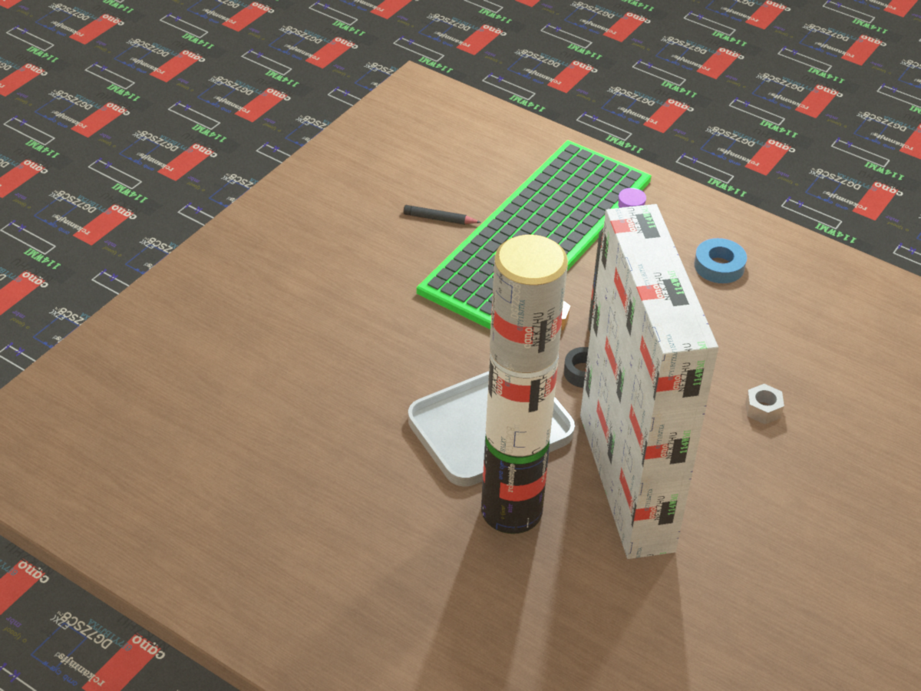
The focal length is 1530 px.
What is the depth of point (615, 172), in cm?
201.8
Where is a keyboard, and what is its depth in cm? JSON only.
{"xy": [537, 209], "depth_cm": 196.2}
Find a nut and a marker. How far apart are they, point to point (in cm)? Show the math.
Nut: pixel (762, 410), depth ≈ 171.8 cm
Marker: pixel (438, 215), depth ≈ 195.4 cm
Gap in the image plane ≈ 43.9 cm
Depth gap = 195.4 - 171.8 = 23.6 cm
Straight-line distance = √(gap in the image plane² + depth gap²) = √(43.9² + 23.6²) = 49.8 cm
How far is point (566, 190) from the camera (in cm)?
198.6
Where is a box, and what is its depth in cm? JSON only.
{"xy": [645, 379], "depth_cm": 143.9}
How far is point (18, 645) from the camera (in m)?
2.366
